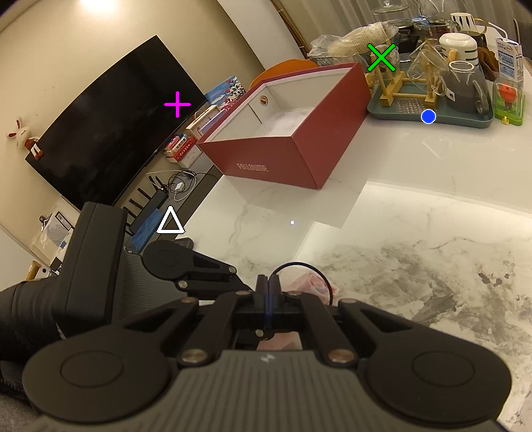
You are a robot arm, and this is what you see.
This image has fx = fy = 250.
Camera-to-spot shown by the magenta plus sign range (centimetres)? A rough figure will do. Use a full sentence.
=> Looking through the camera, the spot shown by the magenta plus sign is about 150 cm away.
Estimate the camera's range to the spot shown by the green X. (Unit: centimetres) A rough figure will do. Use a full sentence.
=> The range from the camera to the spot shown by the green X is 36 cm.
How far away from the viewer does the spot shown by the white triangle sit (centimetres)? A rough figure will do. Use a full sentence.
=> In camera coordinates, the spot shown by the white triangle has a depth of 137 cm.
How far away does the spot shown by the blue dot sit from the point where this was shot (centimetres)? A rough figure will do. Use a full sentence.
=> The spot shown by the blue dot has a depth from the camera of 32 cm.
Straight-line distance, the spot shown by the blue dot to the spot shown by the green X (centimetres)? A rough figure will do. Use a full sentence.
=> In the real scene, the spot shown by the blue dot and the spot shown by the green X are separated by 16 cm, point to point.
